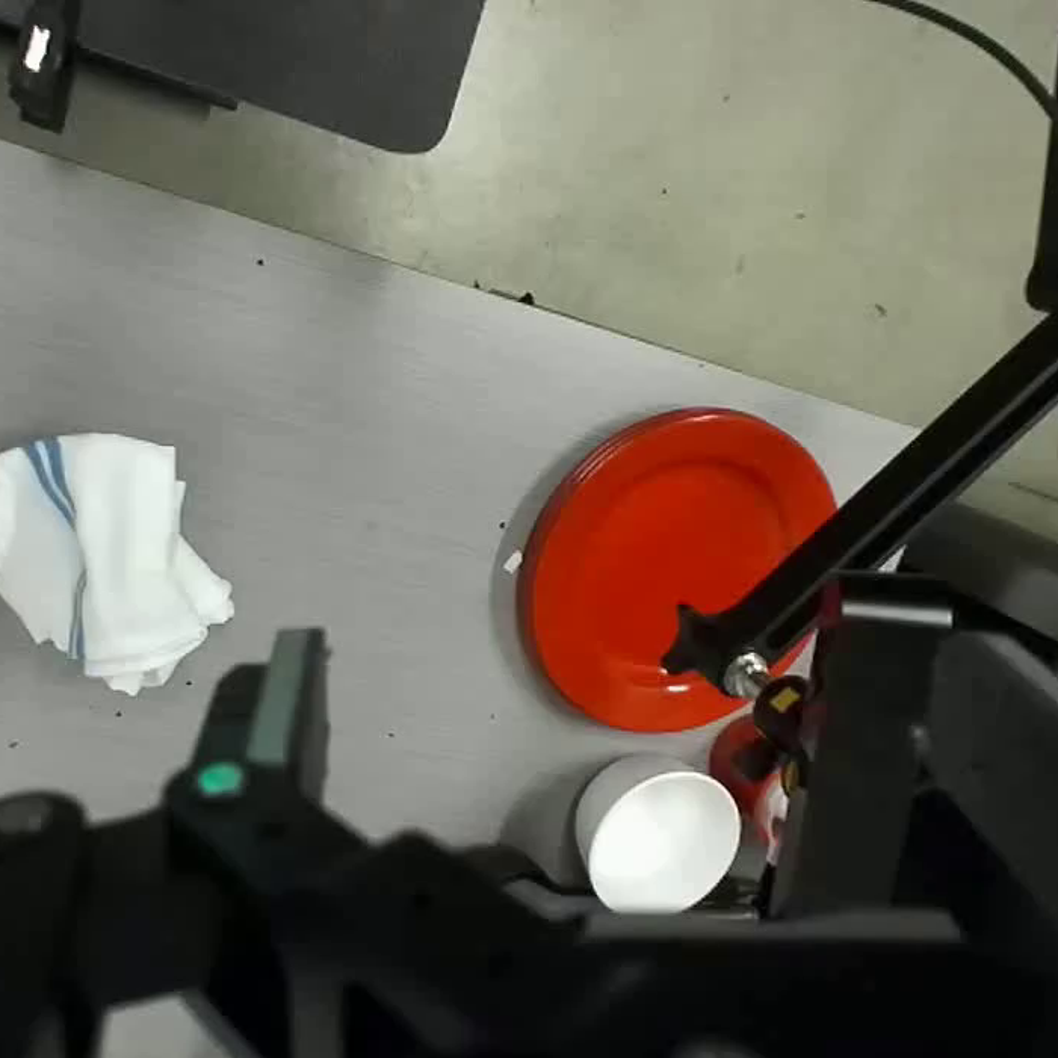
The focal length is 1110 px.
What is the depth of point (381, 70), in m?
0.656
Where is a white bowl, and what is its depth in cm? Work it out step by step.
Location: (658, 833)
Edge pixels: (573, 833), (739, 833)
Size in the image = 739 - 573 = 166 px
Actual size ~ 12.3 cm
Depth = focal length * actual size / size in the image = 1110 * 12.3 / 166 = 82.2 cm
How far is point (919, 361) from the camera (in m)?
1.737
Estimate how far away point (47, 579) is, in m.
0.609
